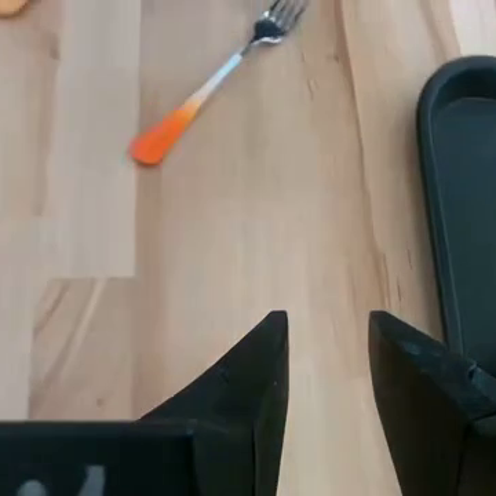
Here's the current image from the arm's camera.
To be level with the fork, the gripper must still advance 240 millimeters.
Seen from the wrist camera, the fork sits off the gripper axis vertically, at 93 millimeters up.
With the gripper as reference, the fork sits to the left.
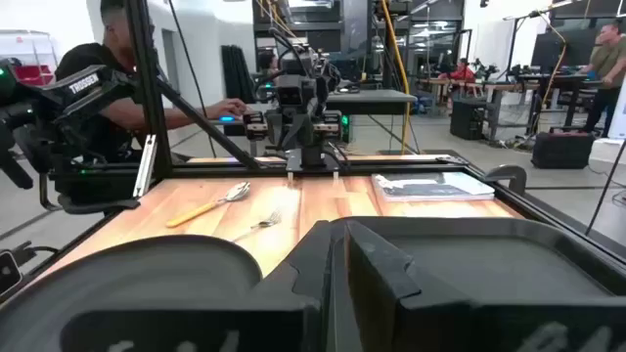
To be level with the fork, the gripper must still advance 391 millimeters.
With the gripper as reference, the fork sits to the left.
